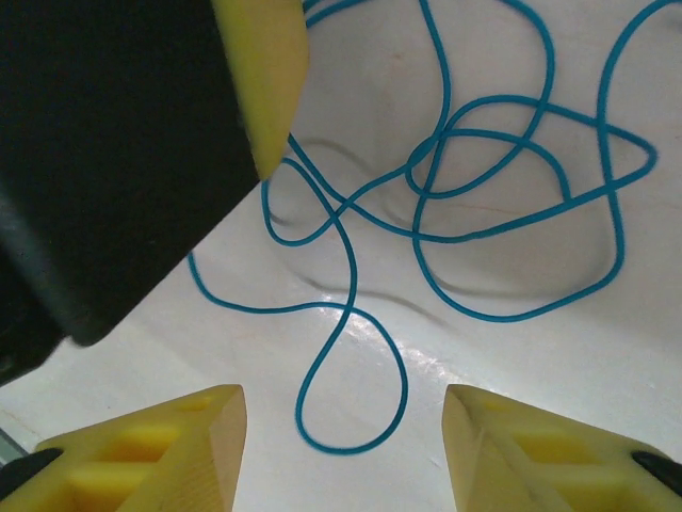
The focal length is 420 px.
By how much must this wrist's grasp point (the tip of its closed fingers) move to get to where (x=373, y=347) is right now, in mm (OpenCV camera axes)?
(10, -3, 47)

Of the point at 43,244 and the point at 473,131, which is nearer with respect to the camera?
the point at 43,244

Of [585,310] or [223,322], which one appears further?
[223,322]

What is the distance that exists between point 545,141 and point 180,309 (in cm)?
14.6

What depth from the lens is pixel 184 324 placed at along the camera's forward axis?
0.174 meters

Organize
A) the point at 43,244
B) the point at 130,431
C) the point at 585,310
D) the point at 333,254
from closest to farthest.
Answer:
1. the point at 43,244
2. the point at 130,431
3. the point at 585,310
4. the point at 333,254

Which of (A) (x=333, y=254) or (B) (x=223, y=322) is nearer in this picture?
(A) (x=333, y=254)

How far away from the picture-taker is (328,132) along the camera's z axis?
130 mm

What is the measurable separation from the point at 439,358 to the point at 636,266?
5.9cm

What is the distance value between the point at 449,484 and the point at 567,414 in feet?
0.157

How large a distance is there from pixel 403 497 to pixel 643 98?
14.3 centimetres

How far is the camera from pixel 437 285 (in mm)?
127

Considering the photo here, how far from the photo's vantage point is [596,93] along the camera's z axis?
0.100m

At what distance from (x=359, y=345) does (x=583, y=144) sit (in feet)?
0.290

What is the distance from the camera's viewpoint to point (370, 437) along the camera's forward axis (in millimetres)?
150

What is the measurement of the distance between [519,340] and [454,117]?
0.066 meters

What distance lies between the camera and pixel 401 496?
0.492 feet

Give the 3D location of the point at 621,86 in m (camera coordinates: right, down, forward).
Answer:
(0.067, -0.040, 0.098)

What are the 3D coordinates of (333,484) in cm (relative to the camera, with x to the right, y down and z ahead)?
(-0.2, 8.9, 16.2)

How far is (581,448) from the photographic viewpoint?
6.7 centimetres

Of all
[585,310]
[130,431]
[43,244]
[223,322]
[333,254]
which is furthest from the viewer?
[223,322]

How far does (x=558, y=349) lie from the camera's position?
0.384ft

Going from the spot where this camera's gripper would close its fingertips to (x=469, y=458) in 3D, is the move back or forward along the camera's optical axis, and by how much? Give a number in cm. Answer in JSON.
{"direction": "back", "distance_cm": 1.7}

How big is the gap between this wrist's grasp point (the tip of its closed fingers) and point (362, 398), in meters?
0.056

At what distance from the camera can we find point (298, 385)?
158mm

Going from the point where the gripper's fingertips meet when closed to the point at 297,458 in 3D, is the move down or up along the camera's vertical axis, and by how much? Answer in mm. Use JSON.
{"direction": "down", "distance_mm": 47}

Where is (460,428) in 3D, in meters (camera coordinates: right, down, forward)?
(0.024, 0.034, 0.081)
